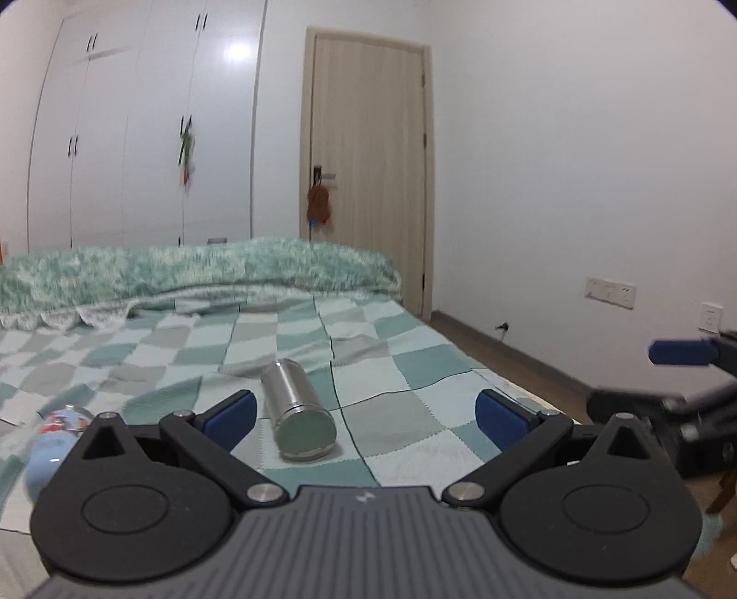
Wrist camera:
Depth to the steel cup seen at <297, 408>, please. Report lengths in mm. It's 326 millimeters away.
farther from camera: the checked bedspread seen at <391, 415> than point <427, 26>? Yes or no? no
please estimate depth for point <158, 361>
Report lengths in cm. The camera is 54.1 centimeters from point <158, 361>.
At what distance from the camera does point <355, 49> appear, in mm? It's 1918 millimeters away.
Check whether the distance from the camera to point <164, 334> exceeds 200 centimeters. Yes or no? no
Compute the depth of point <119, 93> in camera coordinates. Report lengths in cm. I'd say 149.3 centimeters.
